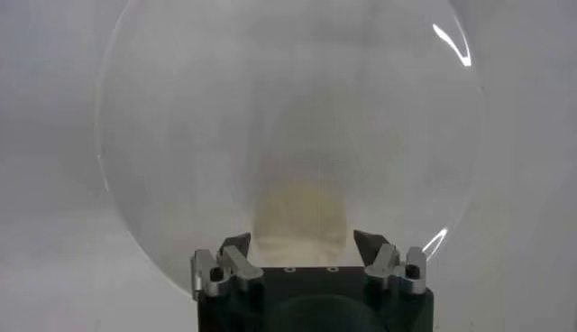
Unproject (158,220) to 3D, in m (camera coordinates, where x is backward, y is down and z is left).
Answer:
(-0.224, 0.037, 0.101)

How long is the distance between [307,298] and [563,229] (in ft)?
1.16

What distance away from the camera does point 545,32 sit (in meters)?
0.29

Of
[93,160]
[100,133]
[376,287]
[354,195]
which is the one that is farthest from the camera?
[354,195]

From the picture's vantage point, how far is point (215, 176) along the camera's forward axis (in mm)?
241

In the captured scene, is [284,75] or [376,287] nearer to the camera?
[376,287]

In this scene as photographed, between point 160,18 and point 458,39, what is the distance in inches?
9.36

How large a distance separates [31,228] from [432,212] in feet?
1.11

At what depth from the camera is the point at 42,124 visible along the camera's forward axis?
21.4 centimetres

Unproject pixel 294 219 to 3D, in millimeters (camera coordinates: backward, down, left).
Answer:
(-260, 42, -3)

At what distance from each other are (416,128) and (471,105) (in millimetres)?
51

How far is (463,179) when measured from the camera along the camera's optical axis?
0.933ft

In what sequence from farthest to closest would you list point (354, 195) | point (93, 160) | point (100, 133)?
point (354, 195) → point (93, 160) → point (100, 133)

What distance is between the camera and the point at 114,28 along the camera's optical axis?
21.6 cm

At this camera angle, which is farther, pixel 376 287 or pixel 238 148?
pixel 238 148

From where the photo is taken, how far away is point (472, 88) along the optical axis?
259 millimetres

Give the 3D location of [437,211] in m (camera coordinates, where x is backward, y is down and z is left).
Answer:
(-0.287, 0.039, -0.143)

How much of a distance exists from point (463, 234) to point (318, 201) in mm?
160

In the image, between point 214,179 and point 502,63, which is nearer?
point 214,179

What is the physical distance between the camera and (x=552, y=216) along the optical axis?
325 millimetres

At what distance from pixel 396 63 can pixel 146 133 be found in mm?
214

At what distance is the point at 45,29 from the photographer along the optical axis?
0.21m

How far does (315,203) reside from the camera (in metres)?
0.26
